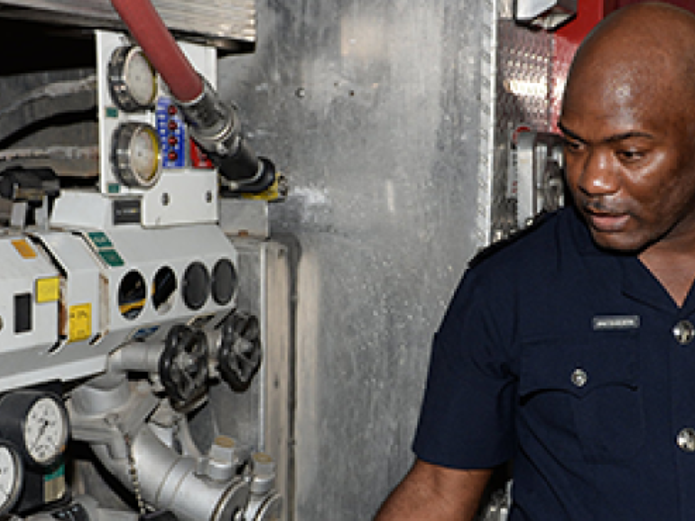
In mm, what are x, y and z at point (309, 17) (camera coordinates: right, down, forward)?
(-74, -497, 2815)

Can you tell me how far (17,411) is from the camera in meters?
2.22

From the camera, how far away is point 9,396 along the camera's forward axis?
2248 millimetres

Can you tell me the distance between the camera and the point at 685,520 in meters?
1.98

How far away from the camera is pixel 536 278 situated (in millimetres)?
2176

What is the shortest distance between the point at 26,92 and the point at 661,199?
1.75m

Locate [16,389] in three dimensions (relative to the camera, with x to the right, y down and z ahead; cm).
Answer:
(-55, 22, 229)

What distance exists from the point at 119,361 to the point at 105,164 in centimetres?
36

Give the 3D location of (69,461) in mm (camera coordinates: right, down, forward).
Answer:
(-541, 395, 2639)

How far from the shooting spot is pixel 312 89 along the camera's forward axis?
9.26ft

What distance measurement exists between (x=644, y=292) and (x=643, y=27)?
1.35ft

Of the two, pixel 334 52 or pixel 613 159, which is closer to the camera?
pixel 613 159

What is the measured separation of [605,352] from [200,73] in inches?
42.8

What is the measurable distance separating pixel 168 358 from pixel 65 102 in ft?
2.70

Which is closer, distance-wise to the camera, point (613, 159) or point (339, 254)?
point (613, 159)

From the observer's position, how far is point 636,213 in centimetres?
202

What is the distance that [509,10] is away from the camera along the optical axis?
107 inches

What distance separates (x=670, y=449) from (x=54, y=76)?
5.97ft

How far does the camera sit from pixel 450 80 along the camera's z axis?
2.70 m

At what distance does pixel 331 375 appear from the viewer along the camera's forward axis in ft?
9.35

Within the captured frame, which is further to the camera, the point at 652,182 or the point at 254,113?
the point at 254,113
